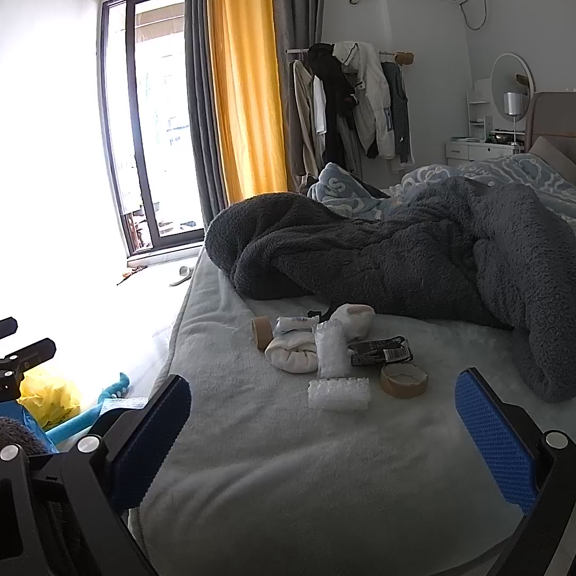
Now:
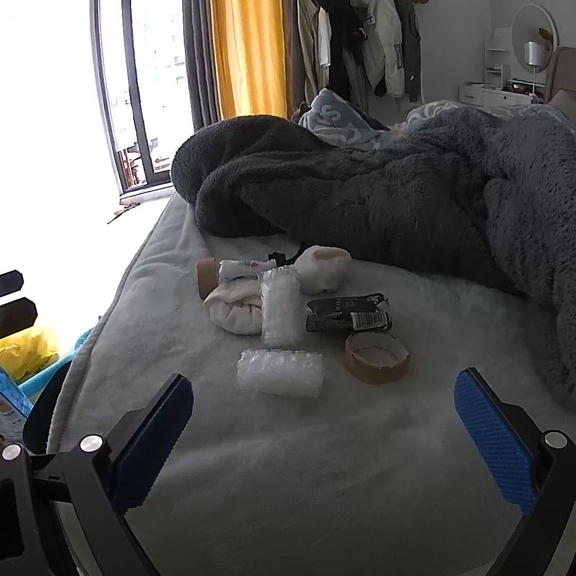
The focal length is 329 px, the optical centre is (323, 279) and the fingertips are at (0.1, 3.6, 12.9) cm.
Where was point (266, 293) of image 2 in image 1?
[320, 340]
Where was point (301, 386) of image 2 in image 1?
[356, 401]
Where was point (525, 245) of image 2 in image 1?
[505, 289]
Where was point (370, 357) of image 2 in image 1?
[400, 380]
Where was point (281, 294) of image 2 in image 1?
[332, 340]
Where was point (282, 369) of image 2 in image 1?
[342, 390]
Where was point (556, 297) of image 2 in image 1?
[527, 322]
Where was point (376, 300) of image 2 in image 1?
[399, 341]
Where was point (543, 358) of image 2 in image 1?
[526, 369]
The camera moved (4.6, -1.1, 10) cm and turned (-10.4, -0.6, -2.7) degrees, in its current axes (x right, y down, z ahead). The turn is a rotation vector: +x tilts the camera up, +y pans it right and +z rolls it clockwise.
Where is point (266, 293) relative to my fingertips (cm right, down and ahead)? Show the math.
Match in image 1: (320, 340)
Lens distortion: small
With the camera's turn undone = (320, 340) rotated by (10.4, 0.6, 2.7) degrees = (322, 279)
Parallax in x = 322 − 266 = 56 px
Pixels from centre = 322 − 323 = -1 px
Depth = (focal length × move right − pixels from centre × move ahead) ÷ parallax = (329 × 4.6 − (-1) × 10) ÷ 56 = (1513.4 − (-10)) ÷ 56 = 1523.4 ÷ 56 = 27.2 cm
Right of the camera = (x − centre x) × depth ÷ focal length = (266 − 323) × 27.2 ÷ 329 = -4.7 cm
Down from the camera = (y − centre y) × depth ÷ focal length = (293 − 279) × 27.2 ÷ 329 = 1.2 cm
Offset = (right, down, depth) − fingertips = (-4.7, 1.2, 27.2) − (0.1, 3.6, 12.9) = (-4.8, -2.4, 14.3) cm
Is that point where the fingertips would close? no
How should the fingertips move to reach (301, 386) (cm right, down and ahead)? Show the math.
Match in image 1: (356, 401)
Lens distortion: small
With the camera's turn undone = (356, 401) rotated by (10.4, 0.6, 2.7) degrees = (354, 338)
Parallax in x = 354 − 301 = 53 px
Pixels from centre = 354 − 323 = 31 px
Depth = (focal length × move right − pixels from centre × move ahead) ÷ parallax = (329 × 4.6 − 31 × 10) ÷ 53 = (1513.4 − 310) ÷ 53 = 1203.4 ÷ 53 = 22.7 cm
Right of the camera ≈ -1.6 cm
Down from the camera ≈ 7.7 cm
Offset = (right, down, depth) − fingertips = (-1.6, 7.7, 22.7) − (0.1, 3.6, 12.9) = (-1.7, 4.1, 9.8) cm
Is that point where the fingertips would close? no
